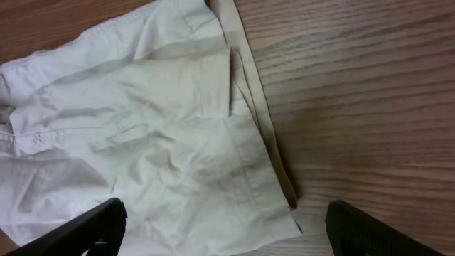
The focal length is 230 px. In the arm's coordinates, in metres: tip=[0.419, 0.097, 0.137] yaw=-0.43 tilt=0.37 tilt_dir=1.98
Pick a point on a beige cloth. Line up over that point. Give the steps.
Beige cloth: at (130, 129)
Where the gripper would land: (266, 136)
Gap right in the image ≈ -0.162 m
Gap up in the image ≈ -0.003 m
Image right, in the arm's axes = (cos(yaw), sin(yaw)) = (cos(-0.43), sin(-0.43)) = (0.909, -0.417)
Image up, in the arm's axes = (-sin(yaw), cos(yaw)) = (0.417, 0.909)
Move = gap right × image right + gap up × image up = -0.162 × (0.909, -0.417) + (-0.003) × (0.417, 0.909) = (-0.149, 0.065) m
Goal = tip + move = (0.419, 0.097) + (-0.149, 0.065) = (0.270, 0.162) m
Length of the move = √((-0.149)² + 0.065²) = 0.163 m
Already lined up (within 0.02 m)? 0.163 ≥ 0.02, so no
